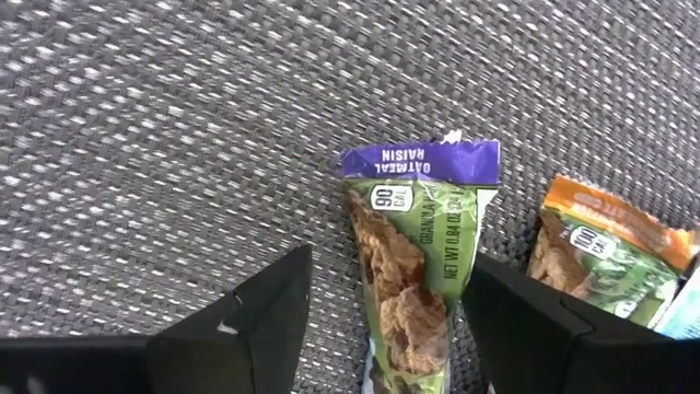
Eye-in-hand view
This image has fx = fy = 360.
Are the gripper fingertips closer than 1 inch to the orange-ended bar located at [596, 252]? (Y/N) Answer: N
